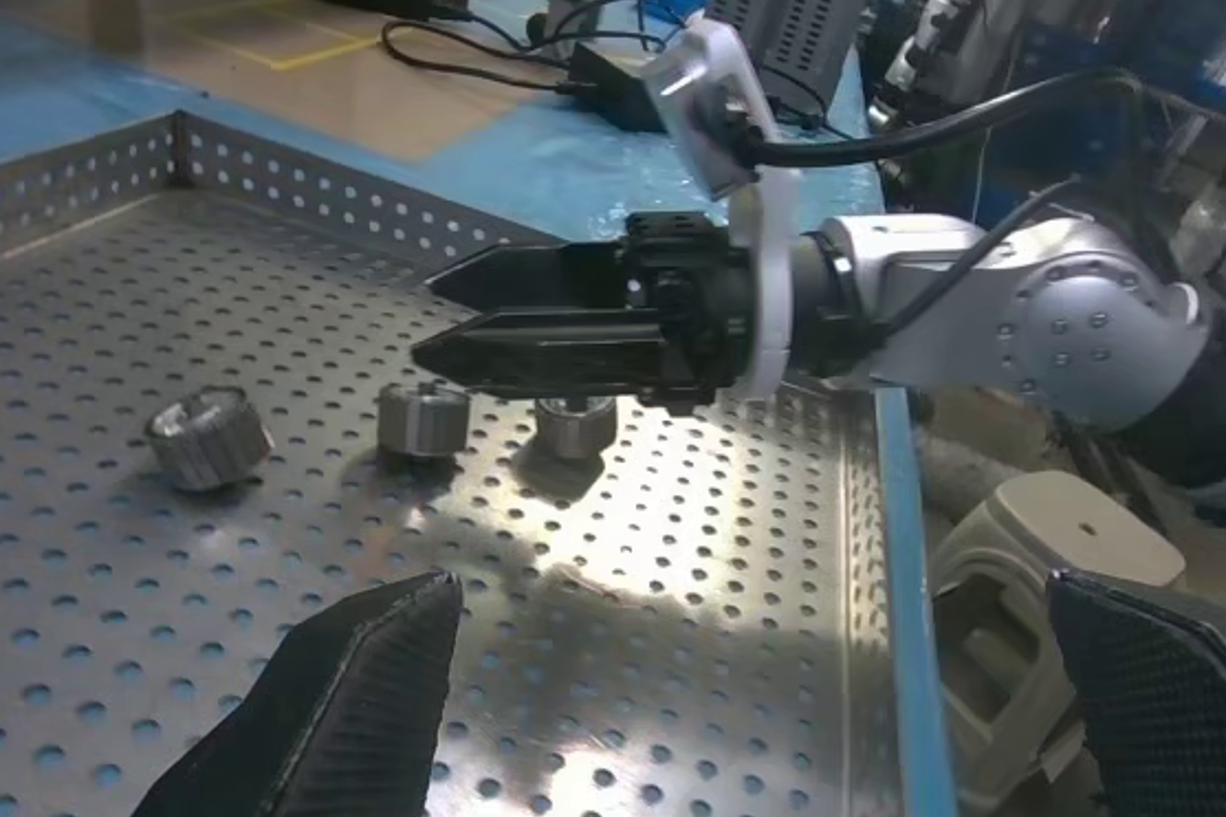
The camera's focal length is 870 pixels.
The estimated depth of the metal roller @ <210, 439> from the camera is 29.1 cm.
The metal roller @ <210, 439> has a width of 3.5 cm.
